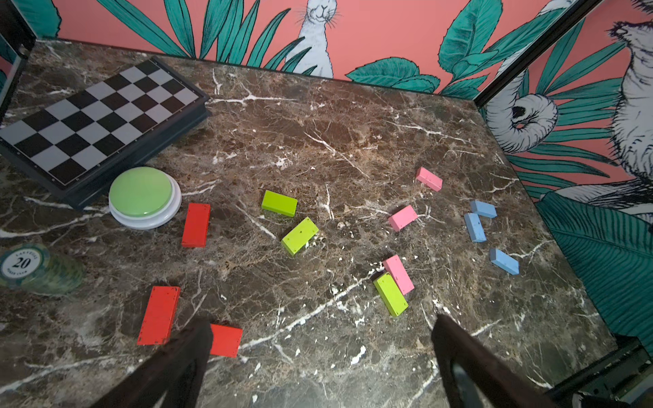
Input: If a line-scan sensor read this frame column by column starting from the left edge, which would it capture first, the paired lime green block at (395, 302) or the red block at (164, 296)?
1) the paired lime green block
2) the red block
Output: 2) the red block
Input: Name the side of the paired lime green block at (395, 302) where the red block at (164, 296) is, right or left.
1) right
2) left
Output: 2) left
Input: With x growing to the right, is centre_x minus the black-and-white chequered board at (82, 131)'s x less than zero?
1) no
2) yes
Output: 1) no
